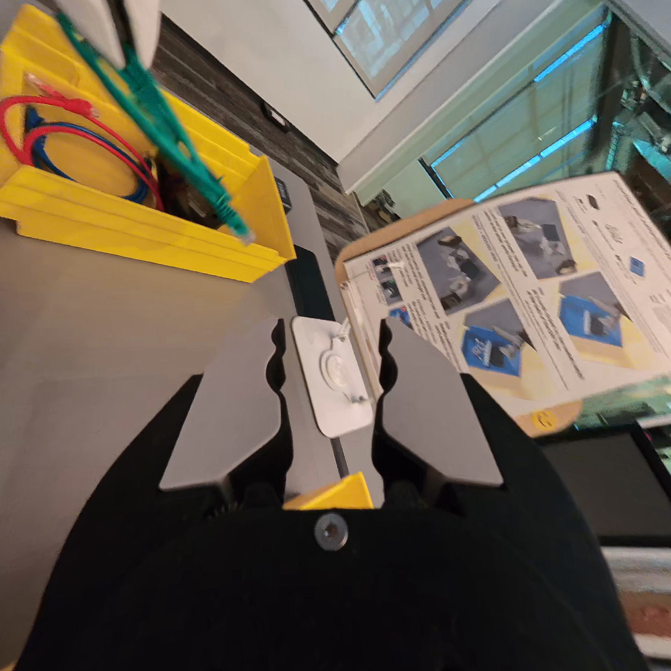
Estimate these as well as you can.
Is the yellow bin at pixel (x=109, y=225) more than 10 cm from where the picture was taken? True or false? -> True.
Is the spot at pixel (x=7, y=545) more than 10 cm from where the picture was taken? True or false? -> True.
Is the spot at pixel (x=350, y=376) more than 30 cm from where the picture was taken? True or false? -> True.
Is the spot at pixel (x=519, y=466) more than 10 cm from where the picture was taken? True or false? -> False.
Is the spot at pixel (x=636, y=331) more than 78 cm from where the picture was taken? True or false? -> False.
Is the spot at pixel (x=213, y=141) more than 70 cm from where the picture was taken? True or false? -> False.
